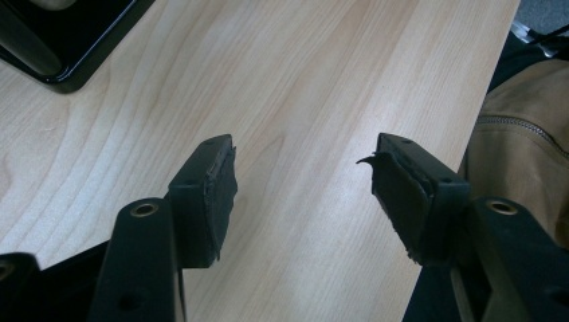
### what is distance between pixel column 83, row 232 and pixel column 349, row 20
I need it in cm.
Approximately 23.2 cm.

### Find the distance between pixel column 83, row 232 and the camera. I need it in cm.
Somewhere near 16.8 cm.

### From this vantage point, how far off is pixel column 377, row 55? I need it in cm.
Estimated at 22.4 cm.

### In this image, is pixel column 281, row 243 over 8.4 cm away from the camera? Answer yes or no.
yes

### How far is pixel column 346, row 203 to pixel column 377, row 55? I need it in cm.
About 11.7 cm apart.

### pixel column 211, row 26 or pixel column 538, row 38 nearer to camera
Pixel column 211, row 26 sits closer.

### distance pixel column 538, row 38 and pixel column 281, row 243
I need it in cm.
It comes to 117.9 cm.

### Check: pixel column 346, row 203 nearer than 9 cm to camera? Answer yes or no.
no

